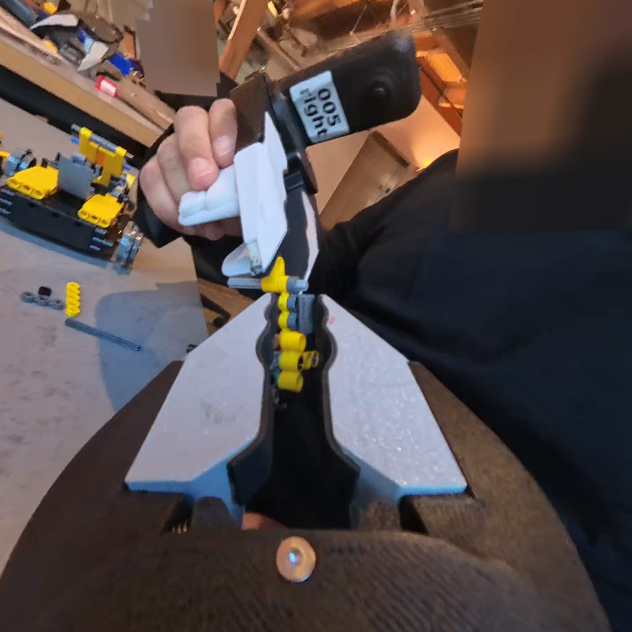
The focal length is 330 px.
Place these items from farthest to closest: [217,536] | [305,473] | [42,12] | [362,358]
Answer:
1. [42,12]
2. [305,473]
3. [362,358]
4. [217,536]

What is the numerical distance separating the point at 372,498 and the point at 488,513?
0.068ft

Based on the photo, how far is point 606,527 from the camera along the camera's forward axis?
171 millimetres

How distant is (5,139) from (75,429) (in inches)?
17.96

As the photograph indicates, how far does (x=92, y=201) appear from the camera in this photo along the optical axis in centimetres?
29.7

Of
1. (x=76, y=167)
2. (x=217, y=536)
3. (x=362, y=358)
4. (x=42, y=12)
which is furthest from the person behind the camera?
(x=42, y=12)

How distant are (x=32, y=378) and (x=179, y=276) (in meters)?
0.210

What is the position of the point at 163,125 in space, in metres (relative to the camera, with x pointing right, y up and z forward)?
(-0.347, 0.425, 0.740)

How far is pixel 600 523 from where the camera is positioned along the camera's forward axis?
0.173 meters

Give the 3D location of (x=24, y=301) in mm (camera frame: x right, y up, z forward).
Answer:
(-188, 9, 202)

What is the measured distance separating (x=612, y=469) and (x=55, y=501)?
23.4 cm

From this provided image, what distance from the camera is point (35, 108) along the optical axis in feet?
1.875

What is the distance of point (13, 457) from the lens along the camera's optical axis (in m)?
0.130

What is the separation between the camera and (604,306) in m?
0.202

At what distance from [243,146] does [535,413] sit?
8.43 inches

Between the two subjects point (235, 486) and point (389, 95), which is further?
point (389, 95)

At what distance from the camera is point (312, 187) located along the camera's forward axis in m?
0.230

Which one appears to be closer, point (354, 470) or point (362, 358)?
point (354, 470)

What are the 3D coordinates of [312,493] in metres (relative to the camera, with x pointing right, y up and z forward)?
(-0.003, -0.111, 0.202)

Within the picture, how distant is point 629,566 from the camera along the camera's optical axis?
167mm

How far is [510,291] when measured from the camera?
0.773ft

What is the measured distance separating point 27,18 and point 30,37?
5.66 inches
